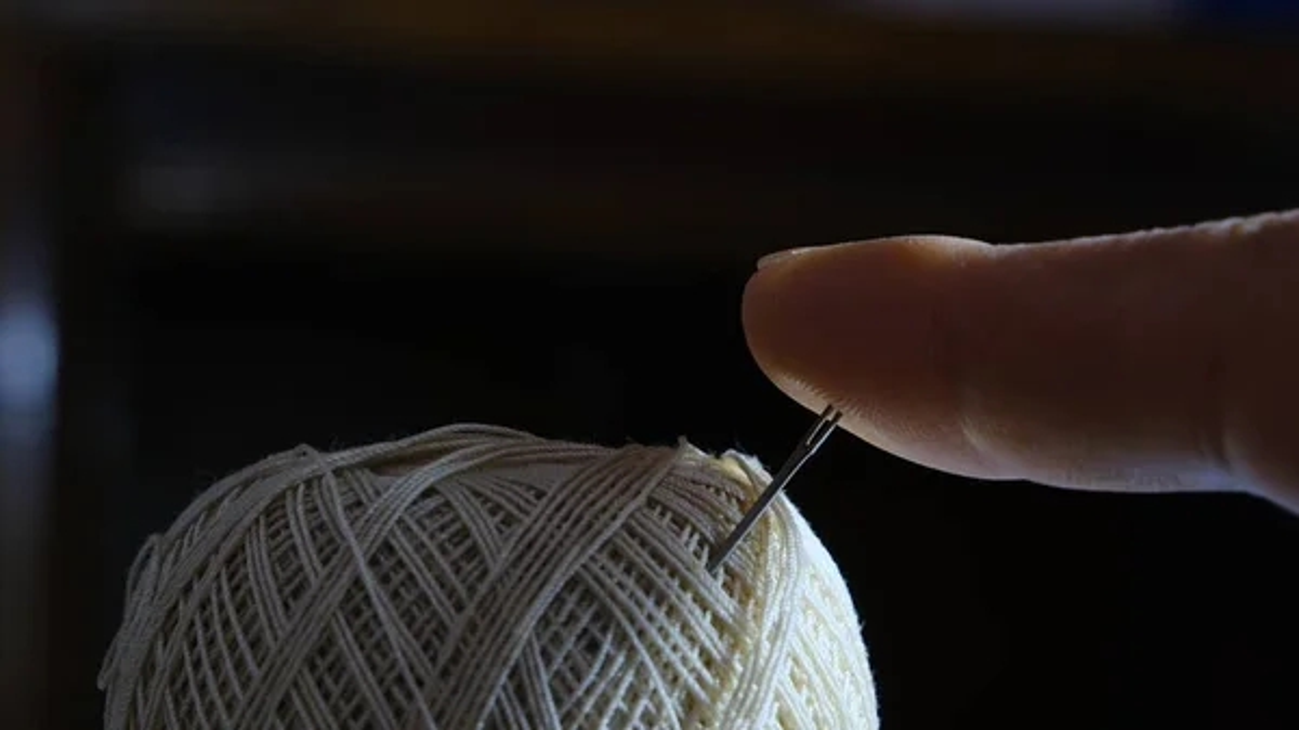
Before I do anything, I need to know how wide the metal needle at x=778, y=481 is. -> The metal needle at x=778, y=481 is roughly 0.1 cm across.
